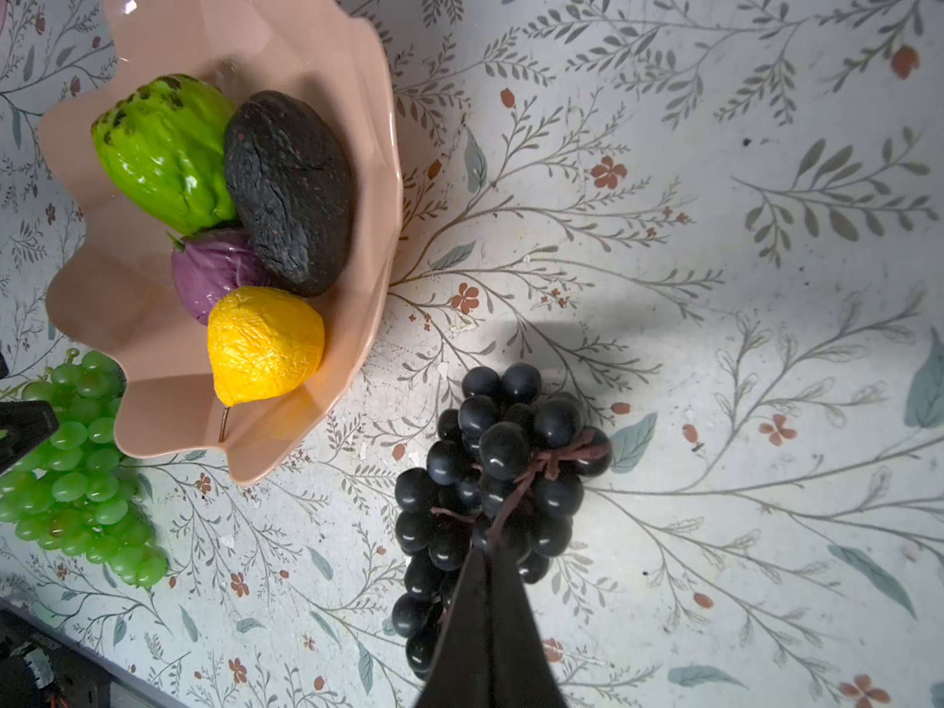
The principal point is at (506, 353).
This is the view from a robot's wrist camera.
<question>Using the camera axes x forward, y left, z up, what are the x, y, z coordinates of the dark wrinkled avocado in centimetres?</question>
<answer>18.3, 9.6, 7.9</answer>
